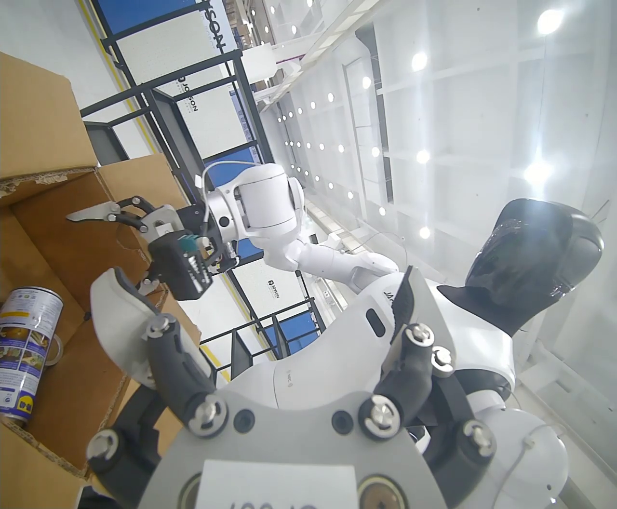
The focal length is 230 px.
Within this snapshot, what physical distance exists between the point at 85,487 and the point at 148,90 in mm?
1021

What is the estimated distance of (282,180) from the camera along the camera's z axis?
0.341 meters

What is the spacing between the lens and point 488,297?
43.8 centimetres

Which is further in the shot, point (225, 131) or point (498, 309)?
point (225, 131)

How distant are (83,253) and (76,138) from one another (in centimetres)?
18.5

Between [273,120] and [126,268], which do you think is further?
[273,120]

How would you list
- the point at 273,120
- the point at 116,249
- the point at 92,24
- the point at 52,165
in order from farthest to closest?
the point at 273,120, the point at 92,24, the point at 116,249, the point at 52,165

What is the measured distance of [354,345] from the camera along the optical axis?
0.456m

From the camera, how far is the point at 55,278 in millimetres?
364

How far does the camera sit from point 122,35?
2.113 meters

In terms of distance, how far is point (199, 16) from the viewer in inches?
86.17

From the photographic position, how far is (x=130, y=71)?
2298 millimetres

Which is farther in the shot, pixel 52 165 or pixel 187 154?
pixel 187 154

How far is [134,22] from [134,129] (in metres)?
1.073

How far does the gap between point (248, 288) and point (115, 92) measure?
2698 millimetres

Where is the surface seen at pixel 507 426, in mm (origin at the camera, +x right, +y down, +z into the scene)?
(283, 224, 279)

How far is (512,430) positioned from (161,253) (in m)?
0.474

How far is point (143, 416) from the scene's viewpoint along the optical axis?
3.06 inches

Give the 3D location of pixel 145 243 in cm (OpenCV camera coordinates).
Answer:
(-26.1, -2.7, 39.8)

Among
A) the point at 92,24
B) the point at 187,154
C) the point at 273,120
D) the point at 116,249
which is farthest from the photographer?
the point at 273,120

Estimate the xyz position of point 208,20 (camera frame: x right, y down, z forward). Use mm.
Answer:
(-923, -2551, 2281)

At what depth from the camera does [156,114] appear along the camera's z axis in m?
0.785

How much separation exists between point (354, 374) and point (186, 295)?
13.46 inches
